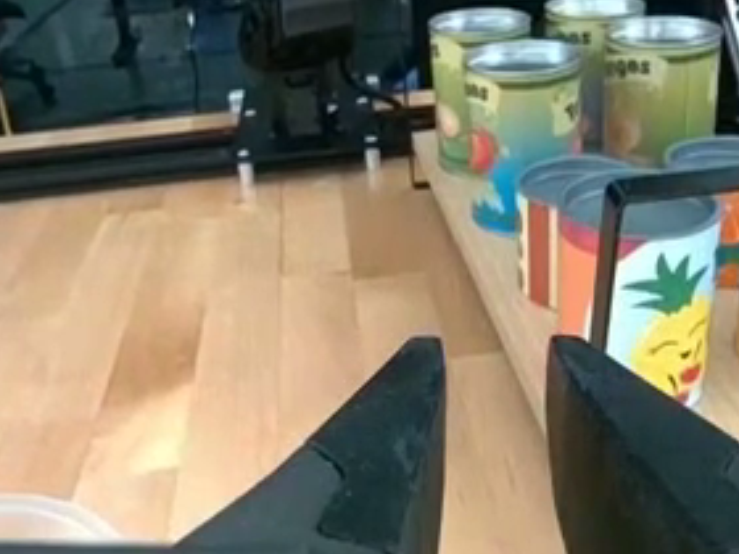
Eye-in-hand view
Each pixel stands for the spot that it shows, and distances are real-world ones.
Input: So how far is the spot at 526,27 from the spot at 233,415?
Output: 30.5 cm
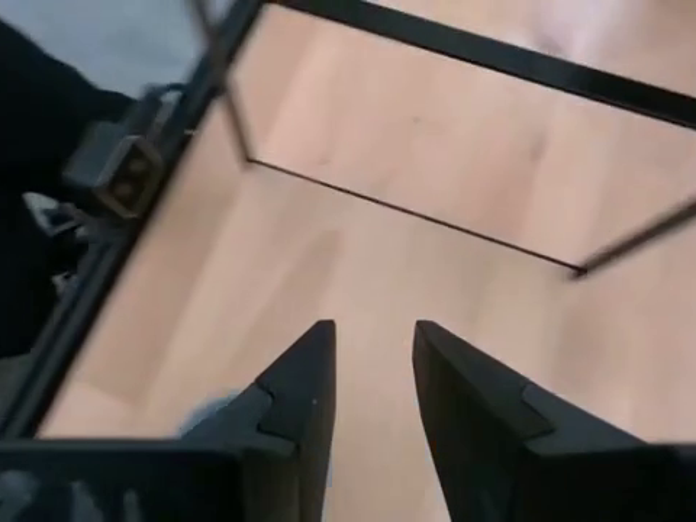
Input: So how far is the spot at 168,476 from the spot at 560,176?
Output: 35.2 cm
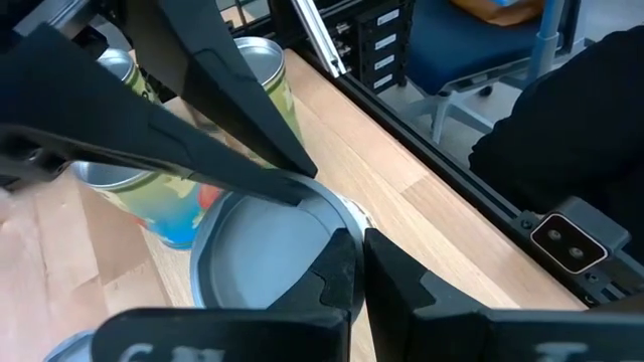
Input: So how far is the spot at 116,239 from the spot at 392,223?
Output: 27.9 cm
